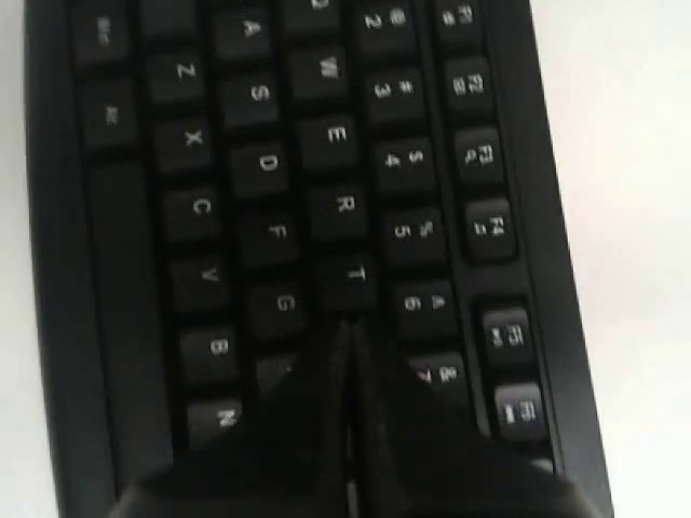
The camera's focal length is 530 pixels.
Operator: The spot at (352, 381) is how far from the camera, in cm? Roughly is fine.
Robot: ~10cm.
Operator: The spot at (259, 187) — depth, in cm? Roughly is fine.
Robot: ~14cm.
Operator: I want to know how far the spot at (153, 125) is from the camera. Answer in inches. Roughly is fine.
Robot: ~6in.
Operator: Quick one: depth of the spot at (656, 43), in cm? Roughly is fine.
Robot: ~15cm.
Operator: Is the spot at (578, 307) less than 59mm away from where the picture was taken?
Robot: Nope.
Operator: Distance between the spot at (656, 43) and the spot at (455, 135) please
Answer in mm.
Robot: ~69mm.
